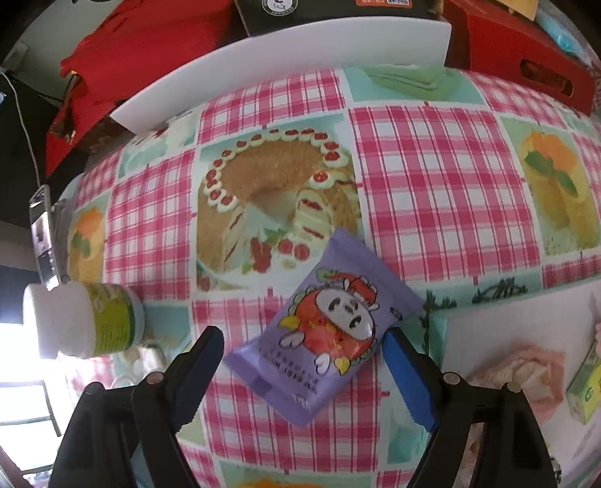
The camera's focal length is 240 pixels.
Q: Quick one: depth of the point at [367, 276]?
1: 0.061 m
2: 0.118 m
A: 2
Q: Tell me if the point at [207, 122] is beyond 0.33 m from the camera.
1: No
2: Yes
A: 1
Q: Find the depth of the white board @ [282, 57].
1: 0.085 m
2: 0.180 m
A: 2
Q: How far is the point at [366, 131] from me, looking through this camera?
1: 0.143 m
2: 0.061 m
3: 0.094 m
A: 1
